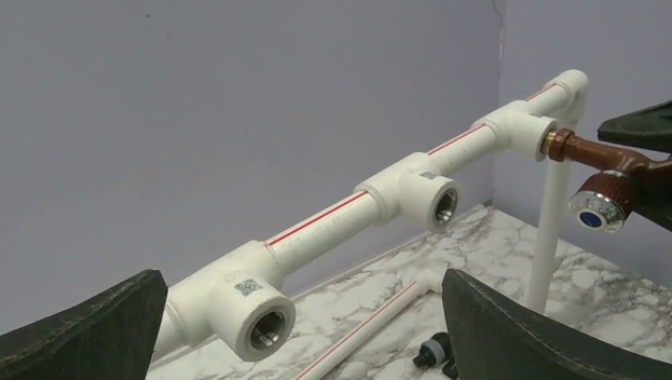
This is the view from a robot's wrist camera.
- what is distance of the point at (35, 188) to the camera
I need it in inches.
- 21in
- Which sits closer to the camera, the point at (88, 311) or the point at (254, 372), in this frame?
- The point at (88, 311)
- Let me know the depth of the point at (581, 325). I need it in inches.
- 27in
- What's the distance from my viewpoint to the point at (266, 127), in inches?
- 27in
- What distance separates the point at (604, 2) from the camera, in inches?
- 29in
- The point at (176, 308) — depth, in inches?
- 9in
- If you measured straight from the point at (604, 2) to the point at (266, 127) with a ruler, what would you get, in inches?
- 22in
